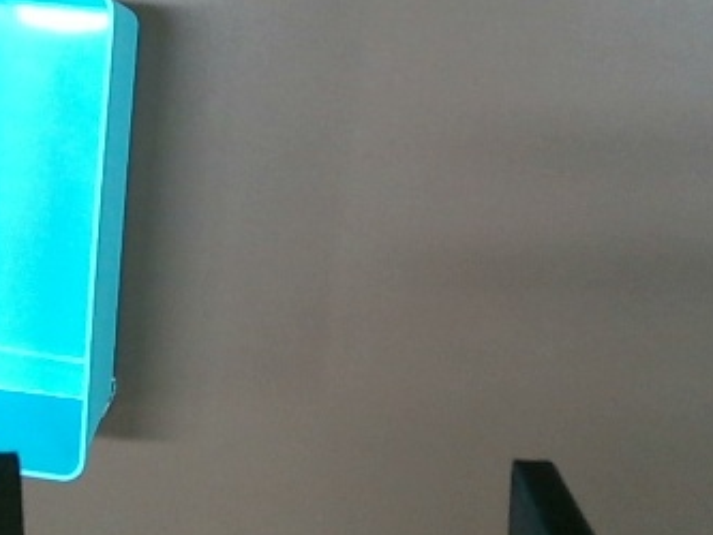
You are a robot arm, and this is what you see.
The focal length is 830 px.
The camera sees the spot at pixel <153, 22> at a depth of 57 cm.
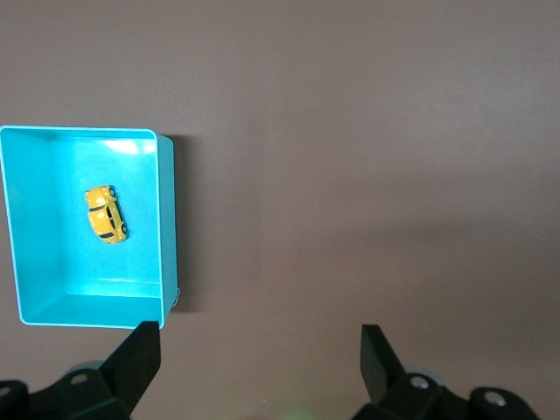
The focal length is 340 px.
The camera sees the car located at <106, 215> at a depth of 60 cm.
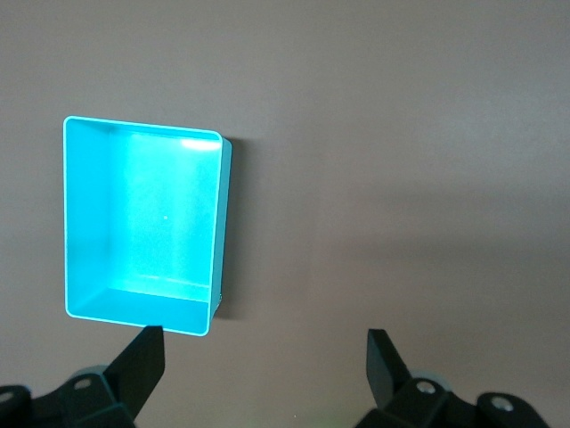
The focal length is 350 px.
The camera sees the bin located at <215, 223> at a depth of 52 cm.
